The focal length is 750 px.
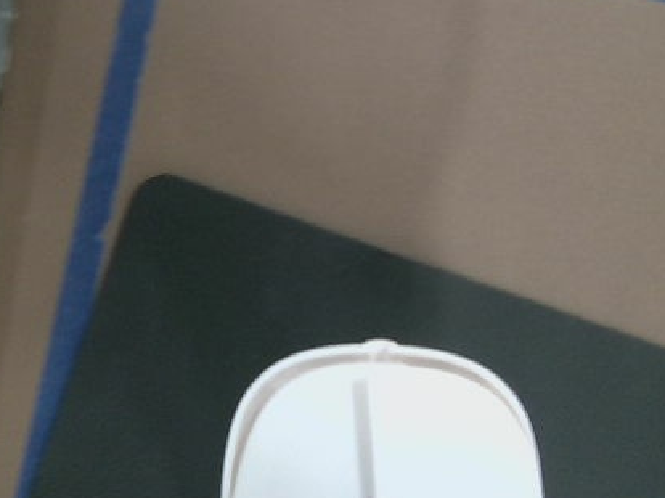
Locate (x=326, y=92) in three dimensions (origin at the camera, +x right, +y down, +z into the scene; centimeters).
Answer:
(-0.2, -4.5, 21.6)

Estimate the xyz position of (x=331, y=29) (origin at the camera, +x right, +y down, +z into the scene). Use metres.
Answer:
(0.000, -0.063, 0.215)

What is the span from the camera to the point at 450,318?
221 mm

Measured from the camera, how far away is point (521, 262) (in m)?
0.221

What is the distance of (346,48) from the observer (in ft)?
0.708

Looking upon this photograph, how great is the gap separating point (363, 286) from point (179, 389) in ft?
0.205

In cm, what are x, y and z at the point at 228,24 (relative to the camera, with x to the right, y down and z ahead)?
(-3.0, -6.4, 21.4)

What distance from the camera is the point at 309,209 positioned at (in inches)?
8.58

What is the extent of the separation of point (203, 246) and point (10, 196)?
0.188ft

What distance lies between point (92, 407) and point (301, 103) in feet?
0.355

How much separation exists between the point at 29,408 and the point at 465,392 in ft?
0.447

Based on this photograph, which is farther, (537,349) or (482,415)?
(537,349)

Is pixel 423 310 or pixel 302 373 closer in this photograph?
pixel 302 373

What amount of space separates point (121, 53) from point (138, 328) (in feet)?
0.260

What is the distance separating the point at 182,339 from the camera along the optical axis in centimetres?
21.8

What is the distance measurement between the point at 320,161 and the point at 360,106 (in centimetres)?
1.9

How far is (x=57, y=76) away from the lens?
21.3 centimetres

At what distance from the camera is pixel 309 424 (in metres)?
0.144

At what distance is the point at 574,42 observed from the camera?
218 mm

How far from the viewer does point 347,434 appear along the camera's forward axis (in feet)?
0.468

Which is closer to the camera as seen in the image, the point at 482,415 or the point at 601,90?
the point at 482,415
